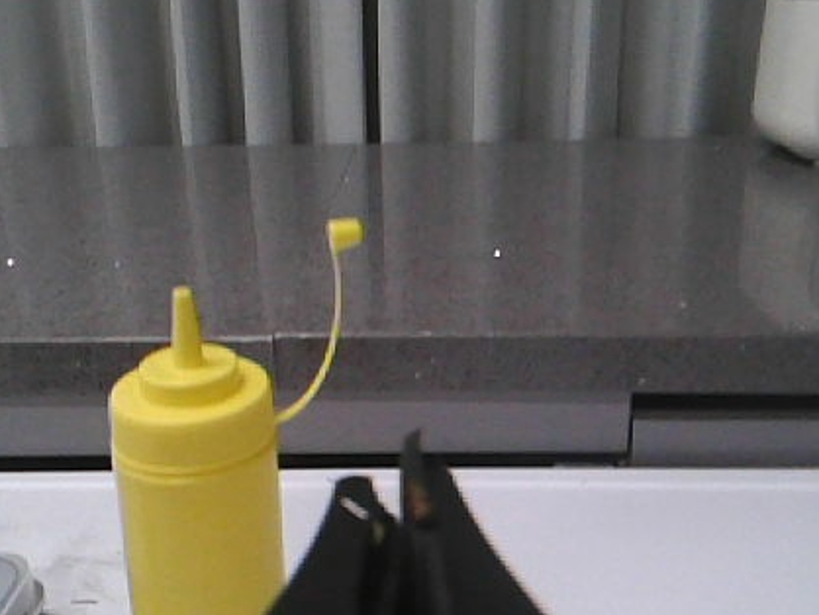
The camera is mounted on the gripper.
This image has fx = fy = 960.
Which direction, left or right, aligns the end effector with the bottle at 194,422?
left
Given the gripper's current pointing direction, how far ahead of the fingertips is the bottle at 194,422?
208 millimeters
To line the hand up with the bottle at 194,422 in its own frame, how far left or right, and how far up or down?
left 70 millimeters, down 98 millimeters
